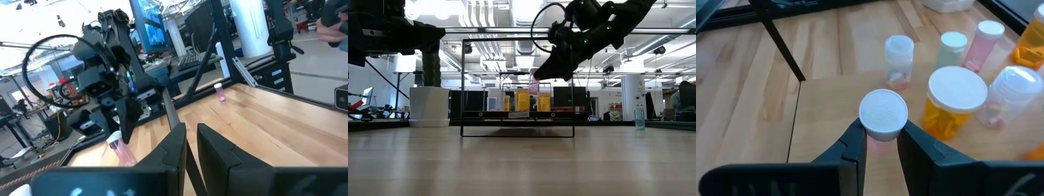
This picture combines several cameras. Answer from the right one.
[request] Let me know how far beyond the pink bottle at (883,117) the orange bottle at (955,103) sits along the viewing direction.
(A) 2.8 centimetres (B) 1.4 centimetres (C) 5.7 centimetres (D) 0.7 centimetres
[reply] (A) 2.8 centimetres
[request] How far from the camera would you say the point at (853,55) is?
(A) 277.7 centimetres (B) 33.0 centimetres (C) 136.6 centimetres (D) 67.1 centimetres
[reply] (B) 33.0 centimetres
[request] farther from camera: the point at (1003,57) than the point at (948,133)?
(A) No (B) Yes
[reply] (B) Yes
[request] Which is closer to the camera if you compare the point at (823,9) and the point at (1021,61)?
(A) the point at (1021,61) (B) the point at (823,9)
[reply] (A) the point at (1021,61)
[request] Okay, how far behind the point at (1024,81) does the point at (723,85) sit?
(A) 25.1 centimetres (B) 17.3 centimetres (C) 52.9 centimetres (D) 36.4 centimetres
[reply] (B) 17.3 centimetres
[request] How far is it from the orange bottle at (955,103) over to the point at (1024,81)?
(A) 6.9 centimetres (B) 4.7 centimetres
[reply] (A) 6.9 centimetres
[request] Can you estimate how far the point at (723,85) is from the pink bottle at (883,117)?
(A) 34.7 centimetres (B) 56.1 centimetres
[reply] (A) 34.7 centimetres
